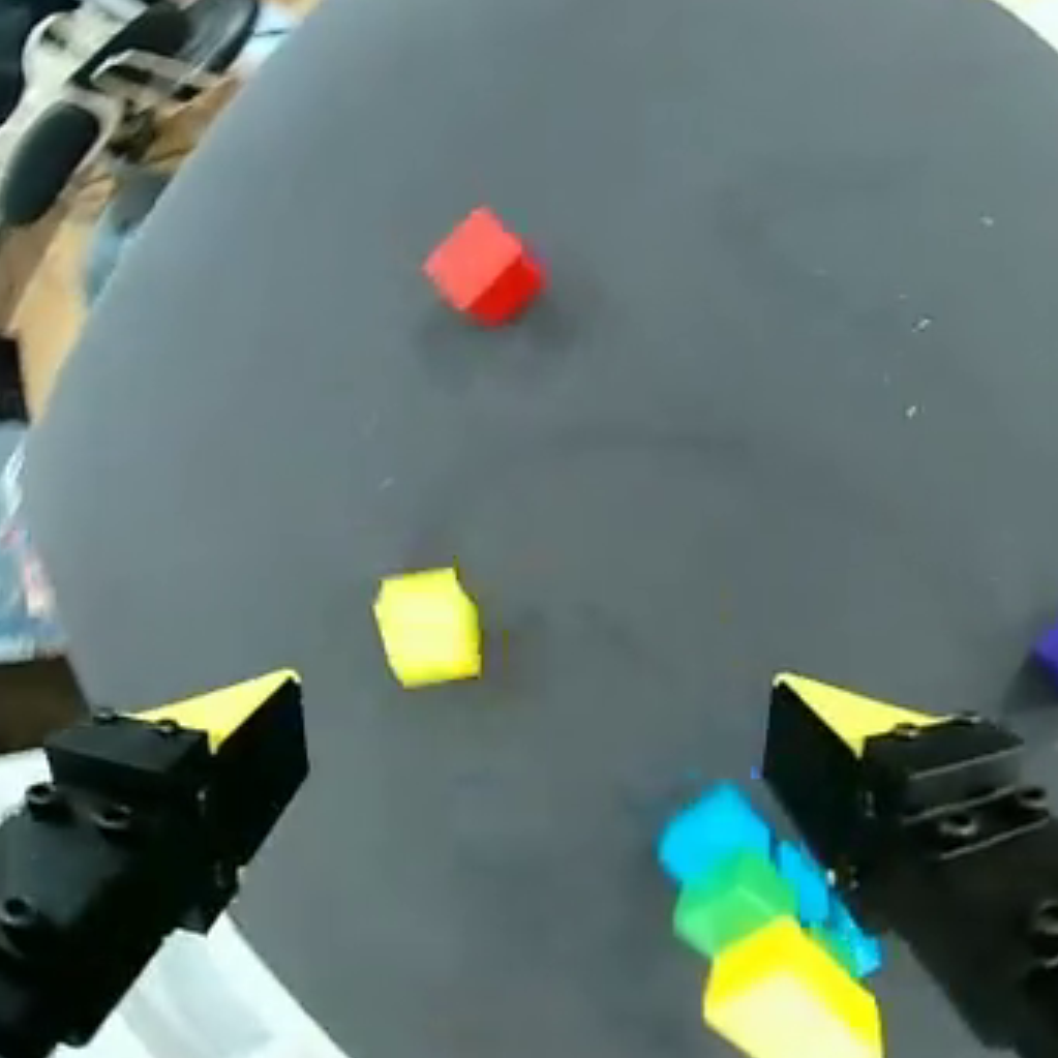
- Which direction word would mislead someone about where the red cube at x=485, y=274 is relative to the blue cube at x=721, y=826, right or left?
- Right
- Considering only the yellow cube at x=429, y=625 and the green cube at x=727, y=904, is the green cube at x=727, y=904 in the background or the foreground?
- The foreground
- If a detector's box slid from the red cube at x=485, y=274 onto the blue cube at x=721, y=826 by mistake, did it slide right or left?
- Right
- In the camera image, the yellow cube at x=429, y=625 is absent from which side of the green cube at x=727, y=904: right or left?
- Right
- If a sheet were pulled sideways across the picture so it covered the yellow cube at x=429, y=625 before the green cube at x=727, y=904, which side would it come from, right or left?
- Left
